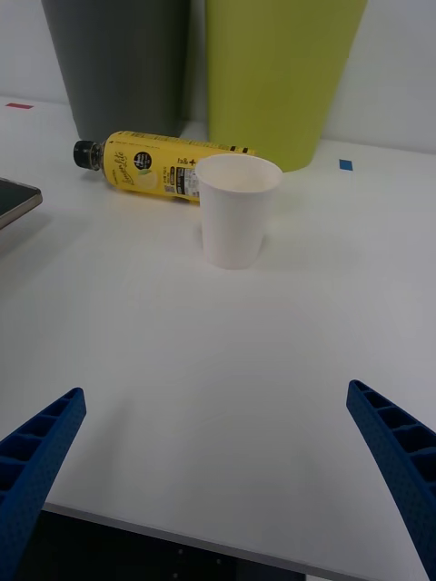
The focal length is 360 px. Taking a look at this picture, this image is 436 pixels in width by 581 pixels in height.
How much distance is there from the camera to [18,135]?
52.3 centimetres

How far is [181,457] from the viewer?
19.8cm

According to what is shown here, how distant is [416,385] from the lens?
24.4 cm

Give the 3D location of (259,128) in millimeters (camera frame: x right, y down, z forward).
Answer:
(54, -206, 448)

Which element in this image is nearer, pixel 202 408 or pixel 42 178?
pixel 202 408

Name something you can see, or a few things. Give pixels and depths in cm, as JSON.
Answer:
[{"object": "gray bin", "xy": [117, 55], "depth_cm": 41.5}, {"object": "white paper cup", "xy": [236, 210], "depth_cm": 27.6}, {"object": "light green bin", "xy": [278, 73], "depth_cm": 39.9}, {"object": "yellow-labelled plastic bottle", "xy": [155, 166], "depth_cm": 37.4}, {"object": "black phone", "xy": [14, 201], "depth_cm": 31.1}]

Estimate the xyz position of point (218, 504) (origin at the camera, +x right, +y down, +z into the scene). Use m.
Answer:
(0.001, 0.110, 0.182)

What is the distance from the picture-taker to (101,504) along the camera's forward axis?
0.18 metres

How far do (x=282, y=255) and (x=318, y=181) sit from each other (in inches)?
7.46

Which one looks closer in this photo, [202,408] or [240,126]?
[202,408]

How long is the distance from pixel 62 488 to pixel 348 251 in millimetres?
311

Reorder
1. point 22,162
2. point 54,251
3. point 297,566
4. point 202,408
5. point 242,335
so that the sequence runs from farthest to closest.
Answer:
point 22,162
point 54,251
point 242,335
point 202,408
point 297,566

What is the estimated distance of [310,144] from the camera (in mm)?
487

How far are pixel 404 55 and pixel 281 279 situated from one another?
17.24 inches

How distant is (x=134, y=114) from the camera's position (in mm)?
472

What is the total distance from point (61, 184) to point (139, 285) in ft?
0.69

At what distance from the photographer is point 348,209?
0.43 m

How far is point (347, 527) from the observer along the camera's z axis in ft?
0.58
